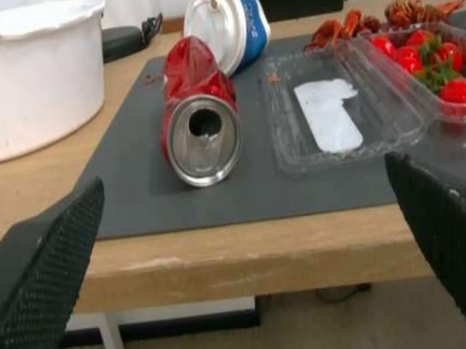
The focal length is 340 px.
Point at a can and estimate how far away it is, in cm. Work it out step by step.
Position in the image: (201, 142)
Edges: (164, 111), (236, 111)
Span in pixels = 236 - 164 = 72 px
True span ≈ 5.2 cm
Depth = focal length × true span / span in pixels = 340 × 5.2 / 72 = 24.6 cm
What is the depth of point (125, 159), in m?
0.313
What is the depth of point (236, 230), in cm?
21.9
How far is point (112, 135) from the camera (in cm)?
36.1
